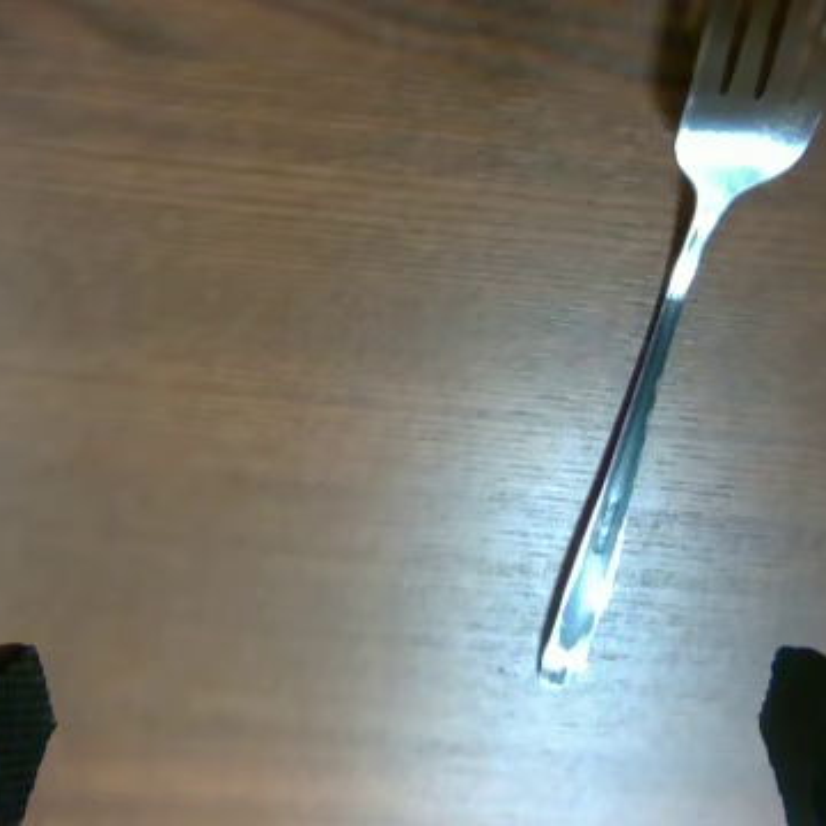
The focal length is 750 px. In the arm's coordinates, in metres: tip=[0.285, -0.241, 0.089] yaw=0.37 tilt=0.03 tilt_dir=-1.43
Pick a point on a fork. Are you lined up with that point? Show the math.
Fork: pixel (774, 37)
Where the gripper would land: (402, 376)
Error right in the picture ~ 0.071 m
Error up in the picture ~ 0.074 m
Picture right, in the arm's axes = (cos(yaw), sin(yaw)) = (cos(0.37), sin(0.37)) = (0.932, 0.362)
Picture up, in the arm's axes = (-sin(yaw), cos(yaw)) = (-0.362, 0.932)
Move = error right * picture right + error up * picture up = 0.071 * (0.932, 0.362) + 0.074 * (-0.362, 0.932) = (0.039, 0.095) m
Goal = tip + move = (0.285, -0.241) + (0.039, 0.095) = (0.324, -0.146) m
Length of the move = sqrt(0.039**2 + 0.095**2) = 0.103 m
Lined up (within 0.02 m)? 0.103 >= 0.02, so no
